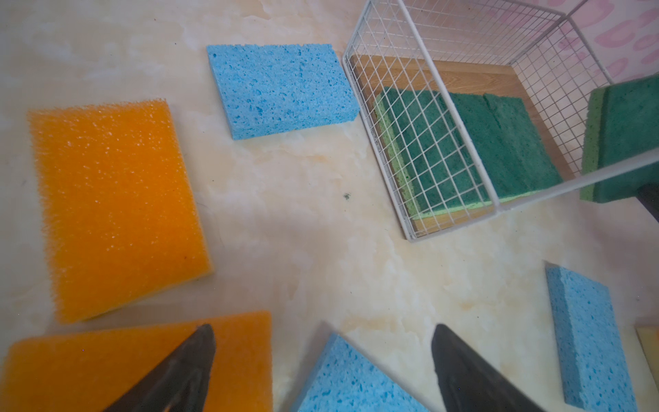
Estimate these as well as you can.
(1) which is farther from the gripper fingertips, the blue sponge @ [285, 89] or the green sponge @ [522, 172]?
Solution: the green sponge
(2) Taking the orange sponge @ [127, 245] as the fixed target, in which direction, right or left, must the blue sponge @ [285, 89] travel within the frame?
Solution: left
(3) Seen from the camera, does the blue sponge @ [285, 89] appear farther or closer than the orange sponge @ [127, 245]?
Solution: farther
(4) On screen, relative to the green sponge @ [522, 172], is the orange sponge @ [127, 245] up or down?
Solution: down
